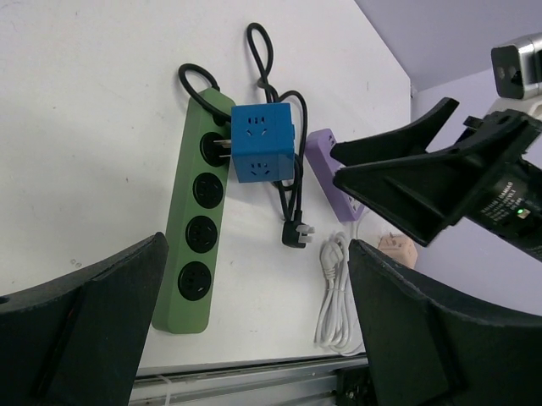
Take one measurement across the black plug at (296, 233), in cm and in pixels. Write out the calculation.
True size ~ 4.2 cm
Endpoints: (286, 220), (305, 244)
Size in pixels = sqrt((305 - 286)**2 + (244 - 220)**2) = 31 px
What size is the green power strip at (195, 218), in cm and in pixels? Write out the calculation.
True size ~ 21.7 cm
Endpoints: (178, 333), (211, 116)
Size in pixels = sqrt((211 - 178)**2 + (333 - 116)**2) = 219 px
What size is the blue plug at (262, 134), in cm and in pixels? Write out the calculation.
True size ~ 7.7 cm
Endpoints: (262, 104), (262, 181)
Size in pixels = 181 - 104 = 77 px
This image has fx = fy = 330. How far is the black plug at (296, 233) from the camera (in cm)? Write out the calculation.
Depth = focal length * true size / size in pixels = 330 * 4.2 / 31 = 44.7 cm
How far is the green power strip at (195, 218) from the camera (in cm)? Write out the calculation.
Depth = focal length * true size / size in pixels = 330 * 21.7 / 219 = 32.7 cm
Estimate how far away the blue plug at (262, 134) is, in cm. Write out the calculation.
Depth = focal length * true size / size in pixels = 330 * 7.7 / 77 = 33.0 cm
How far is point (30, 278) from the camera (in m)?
0.24
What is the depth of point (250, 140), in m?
0.31
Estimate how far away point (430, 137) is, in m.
0.31
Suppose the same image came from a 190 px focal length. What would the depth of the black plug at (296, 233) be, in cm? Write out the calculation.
Depth = focal length * true size / size in pixels = 190 * 4.2 / 31 = 25.7 cm
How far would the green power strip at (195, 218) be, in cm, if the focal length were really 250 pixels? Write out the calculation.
Depth = focal length * true size / size in pixels = 250 * 21.7 / 219 = 24.8 cm
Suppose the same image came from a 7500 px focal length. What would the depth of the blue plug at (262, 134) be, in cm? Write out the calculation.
Depth = focal length * true size / size in pixels = 7500 * 7.7 / 77 = 750.0 cm
